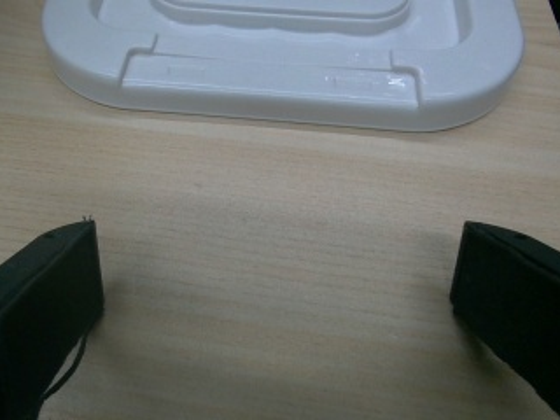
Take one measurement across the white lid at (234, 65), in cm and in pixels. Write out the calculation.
True size ≈ 15.2 cm
Endpoints: (55, 65), (517, 65)
Size in pixels = 517 - 55 = 462 px
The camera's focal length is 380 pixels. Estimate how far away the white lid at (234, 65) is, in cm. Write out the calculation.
Distance from the camera = focal length × true size / size in pixels = 380 × 15.2 / 462 = 12.5 cm
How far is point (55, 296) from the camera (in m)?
0.065
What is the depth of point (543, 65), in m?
0.139
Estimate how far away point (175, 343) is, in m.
0.094
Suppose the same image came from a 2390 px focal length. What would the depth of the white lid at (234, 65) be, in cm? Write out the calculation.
Distance from the camera = focal length × true size / size in pixels = 2390 × 15.2 / 462 = 78.6 cm
